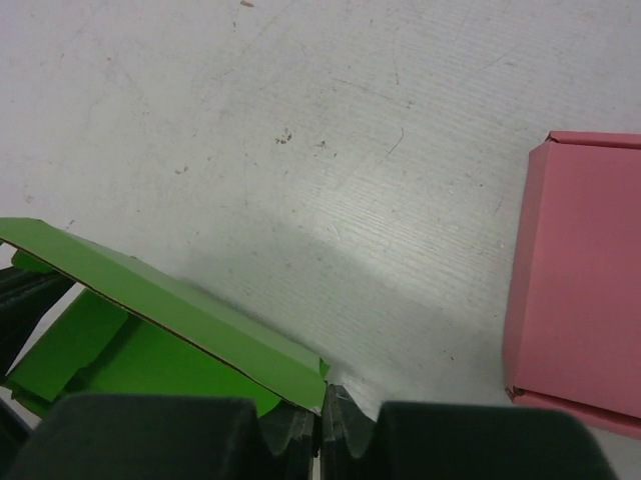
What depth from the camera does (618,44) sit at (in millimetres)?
204

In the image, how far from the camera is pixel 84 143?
0.304 m

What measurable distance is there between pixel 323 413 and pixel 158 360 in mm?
132

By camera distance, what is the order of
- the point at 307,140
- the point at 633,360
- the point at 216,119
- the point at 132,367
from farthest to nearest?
the point at 216,119, the point at 307,140, the point at 132,367, the point at 633,360

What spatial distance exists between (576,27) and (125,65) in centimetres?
30.5

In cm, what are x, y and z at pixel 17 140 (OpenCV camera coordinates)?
(-25.2, -8.2, 32.6)

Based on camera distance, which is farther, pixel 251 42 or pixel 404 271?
pixel 251 42

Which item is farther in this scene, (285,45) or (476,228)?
(285,45)

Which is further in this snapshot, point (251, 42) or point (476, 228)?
point (251, 42)

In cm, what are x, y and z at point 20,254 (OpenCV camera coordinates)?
(-12.2, 0.6, 16.0)

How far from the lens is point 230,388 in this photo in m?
0.203

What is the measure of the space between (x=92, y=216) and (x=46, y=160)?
2.83 inches

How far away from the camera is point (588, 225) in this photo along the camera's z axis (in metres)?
0.174

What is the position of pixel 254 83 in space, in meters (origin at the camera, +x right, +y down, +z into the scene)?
(-0.043, -0.105, 0.266)

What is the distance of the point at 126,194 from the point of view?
28.5 centimetres

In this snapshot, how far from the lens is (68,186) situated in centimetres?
30.2

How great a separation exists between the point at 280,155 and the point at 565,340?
18.4 centimetres

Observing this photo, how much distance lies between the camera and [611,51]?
8.07 inches

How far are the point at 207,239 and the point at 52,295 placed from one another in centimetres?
9.9

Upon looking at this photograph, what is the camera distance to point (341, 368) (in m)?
0.223

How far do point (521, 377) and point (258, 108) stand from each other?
0.712ft

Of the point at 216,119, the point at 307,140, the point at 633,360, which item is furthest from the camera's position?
the point at 216,119

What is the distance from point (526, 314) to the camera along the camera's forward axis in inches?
6.97
